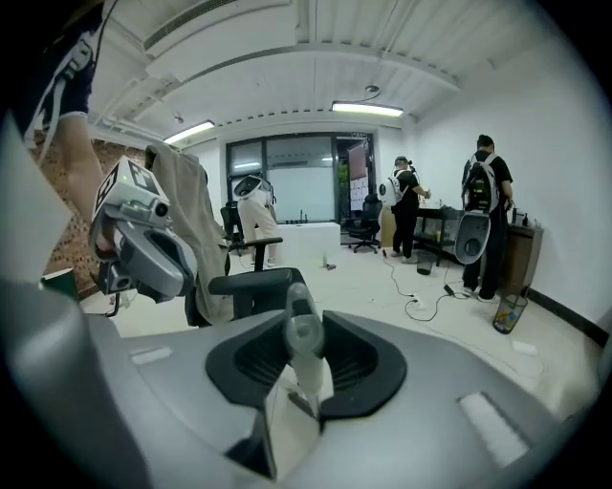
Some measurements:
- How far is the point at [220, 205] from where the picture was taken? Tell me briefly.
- The camera is 2.91 m from the point at [220, 205].
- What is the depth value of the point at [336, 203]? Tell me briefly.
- Its depth is about 3.17 m.
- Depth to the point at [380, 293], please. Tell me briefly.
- Roughly 1.30 m from the viewpoint.
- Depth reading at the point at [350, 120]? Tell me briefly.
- It's 2.37 m away.
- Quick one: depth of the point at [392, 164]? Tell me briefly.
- Estimated at 2.61 m.
